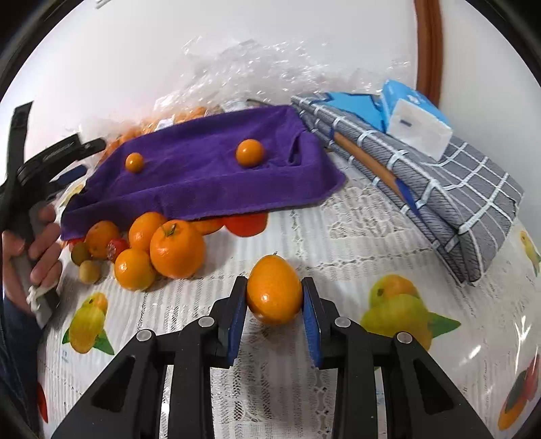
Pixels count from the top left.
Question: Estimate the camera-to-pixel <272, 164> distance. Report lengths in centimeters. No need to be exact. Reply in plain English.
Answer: Along the camera's viewing axis, pixel <272, 164> is 21 cm out.

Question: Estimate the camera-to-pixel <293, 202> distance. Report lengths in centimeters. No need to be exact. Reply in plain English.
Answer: Along the camera's viewing axis, pixel <293, 202> is 17 cm out.

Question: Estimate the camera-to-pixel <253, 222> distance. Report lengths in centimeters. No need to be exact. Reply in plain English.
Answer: Along the camera's viewing axis, pixel <253, 222> is 17 cm out.

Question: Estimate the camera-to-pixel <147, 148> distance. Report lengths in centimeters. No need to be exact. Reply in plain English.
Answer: Along the camera's viewing axis, pixel <147, 148> is 30 cm out.

